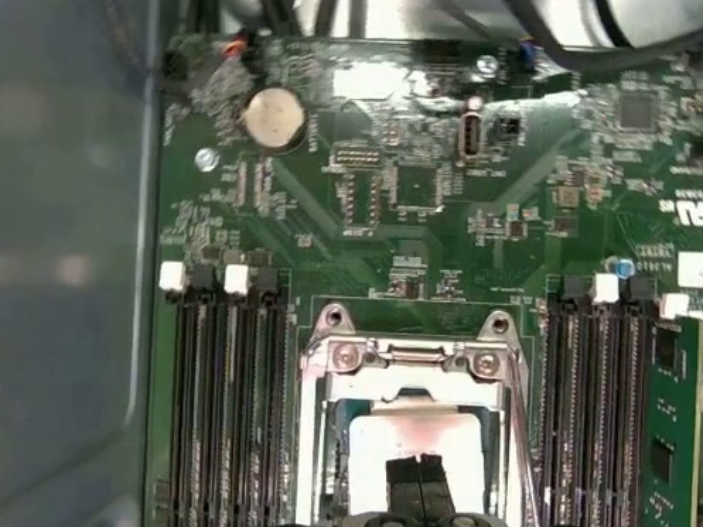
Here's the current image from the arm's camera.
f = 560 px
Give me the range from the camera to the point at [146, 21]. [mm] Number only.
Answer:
185
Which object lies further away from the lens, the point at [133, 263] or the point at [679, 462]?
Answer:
point at [133, 263]
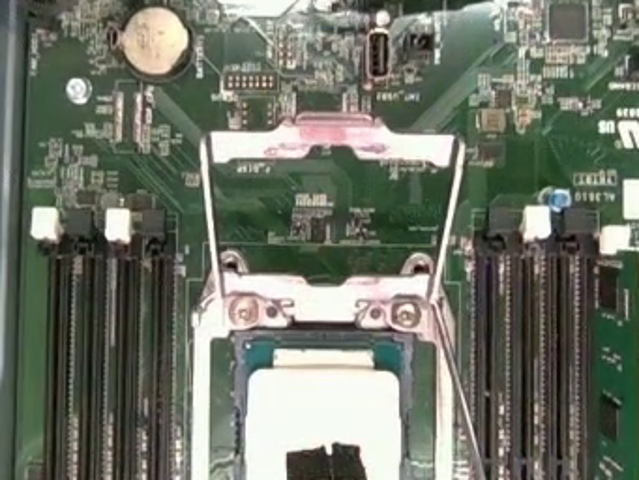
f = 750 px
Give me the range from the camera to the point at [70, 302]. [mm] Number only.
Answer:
216
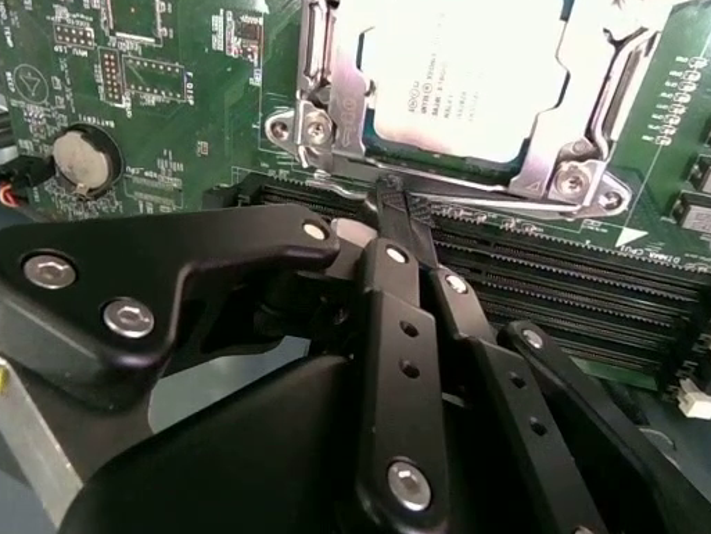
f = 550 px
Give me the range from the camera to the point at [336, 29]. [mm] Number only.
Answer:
135
